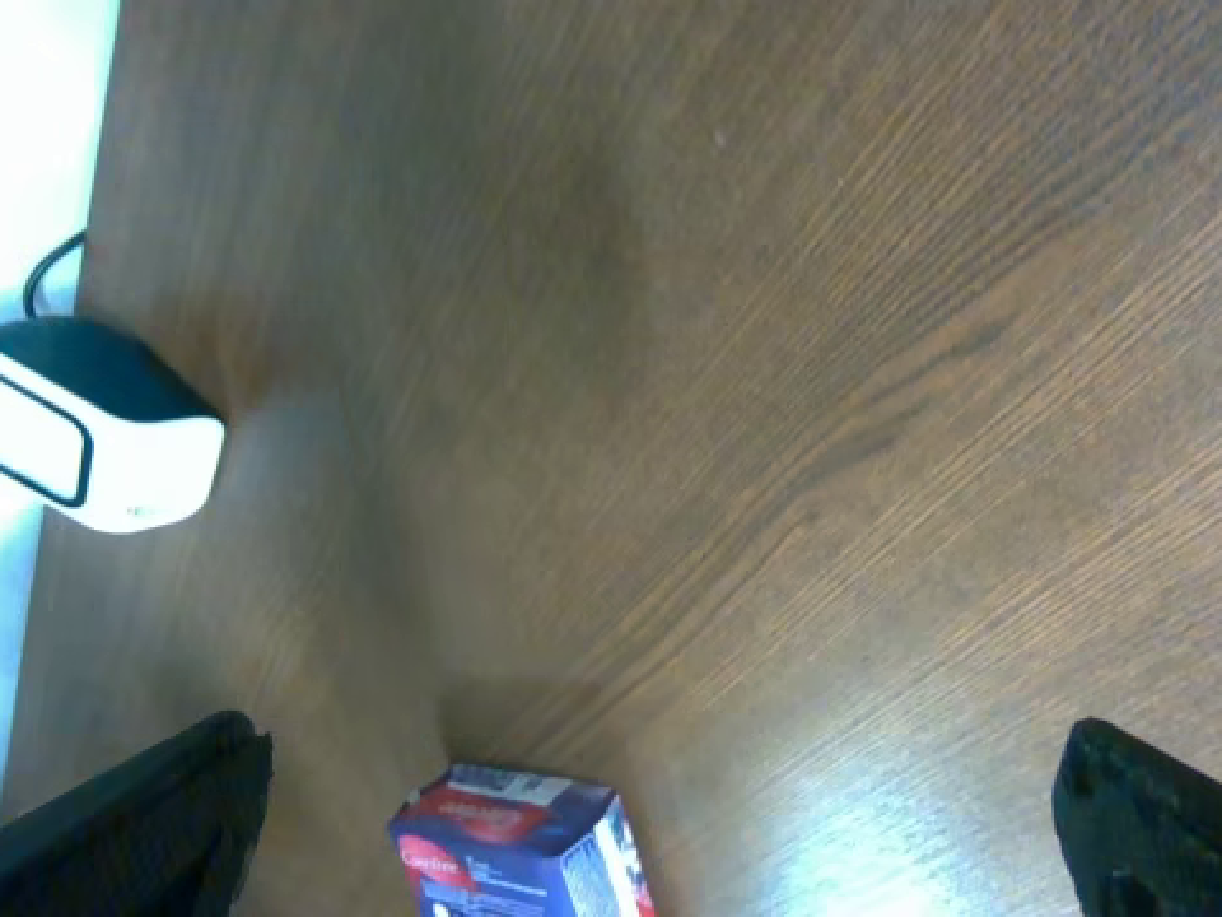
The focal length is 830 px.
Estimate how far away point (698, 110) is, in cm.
29.1
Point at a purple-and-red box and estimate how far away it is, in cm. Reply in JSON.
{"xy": [515, 841], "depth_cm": 39.8}
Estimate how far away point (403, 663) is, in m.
0.47
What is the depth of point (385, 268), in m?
0.39
